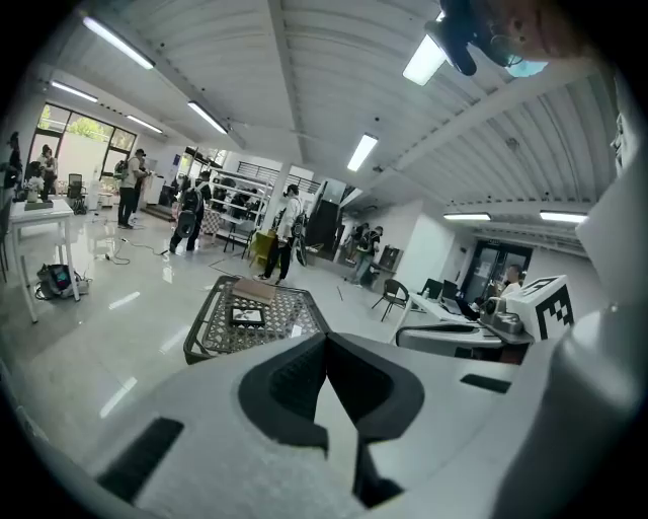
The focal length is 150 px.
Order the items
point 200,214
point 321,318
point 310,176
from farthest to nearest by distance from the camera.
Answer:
point 310,176 → point 200,214 → point 321,318

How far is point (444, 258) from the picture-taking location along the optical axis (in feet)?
11.72

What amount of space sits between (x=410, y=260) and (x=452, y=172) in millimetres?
2183

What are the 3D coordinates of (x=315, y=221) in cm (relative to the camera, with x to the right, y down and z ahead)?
(-29.9, -132.2, 540.9)

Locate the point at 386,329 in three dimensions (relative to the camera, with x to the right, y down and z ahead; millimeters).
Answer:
(972, 1119, 2147)

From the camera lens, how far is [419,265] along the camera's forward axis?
3.54 m

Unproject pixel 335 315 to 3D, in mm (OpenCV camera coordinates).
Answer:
(175, 843, 2142)

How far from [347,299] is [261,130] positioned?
13.258 ft

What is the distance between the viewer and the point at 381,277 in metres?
3.79

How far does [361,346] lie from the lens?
85 millimetres

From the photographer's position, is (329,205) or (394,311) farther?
(329,205)

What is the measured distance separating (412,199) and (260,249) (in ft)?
13.16

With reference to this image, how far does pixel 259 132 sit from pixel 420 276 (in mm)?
5255

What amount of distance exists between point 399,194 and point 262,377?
15.273ft

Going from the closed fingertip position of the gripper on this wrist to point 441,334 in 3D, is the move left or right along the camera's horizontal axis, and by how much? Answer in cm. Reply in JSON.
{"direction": "right", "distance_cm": 10.6}

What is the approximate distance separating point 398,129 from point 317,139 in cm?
153.5

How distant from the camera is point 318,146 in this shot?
9.521 ft

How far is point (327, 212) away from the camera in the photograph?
539.0 cm

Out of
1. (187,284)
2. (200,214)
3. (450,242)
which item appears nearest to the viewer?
(187,284)

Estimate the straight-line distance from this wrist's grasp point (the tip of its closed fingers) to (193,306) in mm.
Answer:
1806

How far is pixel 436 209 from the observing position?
3.35m

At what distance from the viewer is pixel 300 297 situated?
0.99 metres

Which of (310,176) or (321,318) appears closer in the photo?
(321,318)

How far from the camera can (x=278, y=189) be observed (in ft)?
12.92

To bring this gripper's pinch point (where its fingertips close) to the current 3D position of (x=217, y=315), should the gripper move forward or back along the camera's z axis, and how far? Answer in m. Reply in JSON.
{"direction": "forward", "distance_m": 0.444}

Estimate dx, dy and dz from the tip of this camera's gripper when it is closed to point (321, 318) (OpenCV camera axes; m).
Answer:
(-0.021, 0.293, 0.724)
